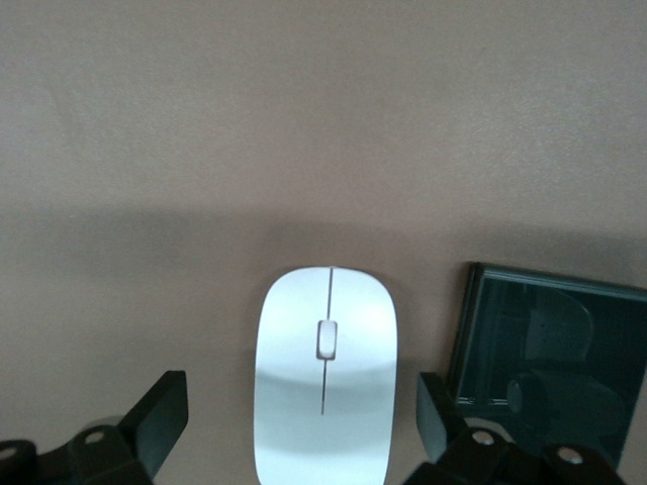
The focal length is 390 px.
Question: Would you say the spot at (558, 74) or the spot at (209, 447) is farther from the camera?
Answer: spot at (209, 447)

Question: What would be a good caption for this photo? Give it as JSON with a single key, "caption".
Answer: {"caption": "A white computer mouse between black gripper fingers, beside a dark glossy object"}

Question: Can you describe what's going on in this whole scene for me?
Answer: A white computer mouse with a scroll wheel rests on a plain beige-grey surface, partly in shadow. To its right is a dark, glossy, flat-topped object with reflections on it. Black gripper fingers reach in from the bottom corners.

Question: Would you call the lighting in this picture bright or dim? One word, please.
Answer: Dim

Question: So is the small white oval mouse at (326, 375) further from the camera than 30 cm, would you say? Answer yes or no.
Answer: no

Question: How far does the spot at (629, 210) lie from the point of view of this shot? Measure in cm. Number only.
Answer: 15.7

